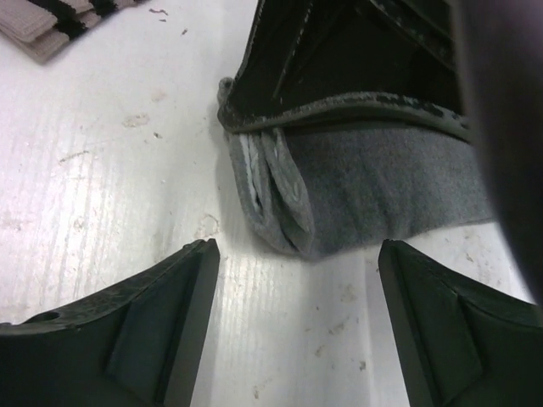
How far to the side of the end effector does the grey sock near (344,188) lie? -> 0.022 m right
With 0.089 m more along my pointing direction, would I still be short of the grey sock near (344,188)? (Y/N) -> N
